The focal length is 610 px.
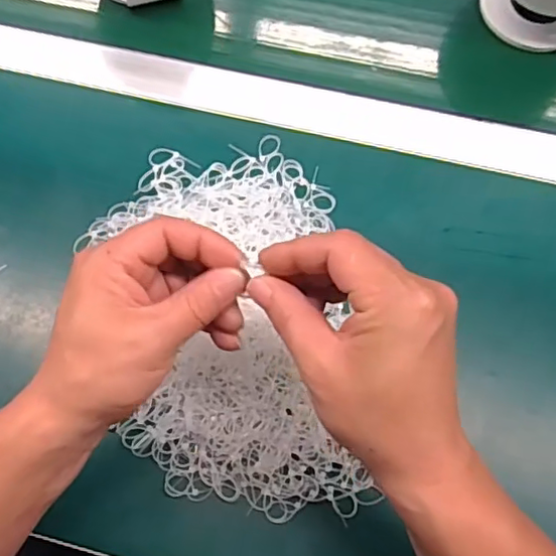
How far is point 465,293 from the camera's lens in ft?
1.51

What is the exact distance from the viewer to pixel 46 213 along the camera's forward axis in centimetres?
46.8

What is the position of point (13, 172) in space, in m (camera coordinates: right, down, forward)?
(-0.215, -0.083, 0.479)

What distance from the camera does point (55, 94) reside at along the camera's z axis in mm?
509

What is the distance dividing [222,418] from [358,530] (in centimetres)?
11.5

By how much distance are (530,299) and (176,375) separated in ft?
0.85

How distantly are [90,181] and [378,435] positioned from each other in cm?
32.0

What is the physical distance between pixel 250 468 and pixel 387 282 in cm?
19.1

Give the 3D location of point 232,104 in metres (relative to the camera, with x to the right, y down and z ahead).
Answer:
(-0.047, -0.159, 0.585)

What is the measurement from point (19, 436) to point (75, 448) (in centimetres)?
3.1

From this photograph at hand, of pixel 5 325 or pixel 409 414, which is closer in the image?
pixel 409 414

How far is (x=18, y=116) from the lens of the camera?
1.627 feet

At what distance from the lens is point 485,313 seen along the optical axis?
0.46 metres

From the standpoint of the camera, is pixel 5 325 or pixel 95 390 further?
pixel 5 325

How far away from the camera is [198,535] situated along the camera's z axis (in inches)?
15.46

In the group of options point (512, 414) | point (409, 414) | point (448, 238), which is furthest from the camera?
point (448, 238)

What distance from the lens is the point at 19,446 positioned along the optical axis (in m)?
0.29

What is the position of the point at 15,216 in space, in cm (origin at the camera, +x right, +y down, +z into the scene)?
(-20.8, -4.7, 46.4)

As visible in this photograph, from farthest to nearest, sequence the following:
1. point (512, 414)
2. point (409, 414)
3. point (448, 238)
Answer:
1. point (448, 238)
2. point (512, 414)
3. point (409, 414)

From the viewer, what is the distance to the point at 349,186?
0.48 metres

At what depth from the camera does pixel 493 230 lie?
473 millimetres
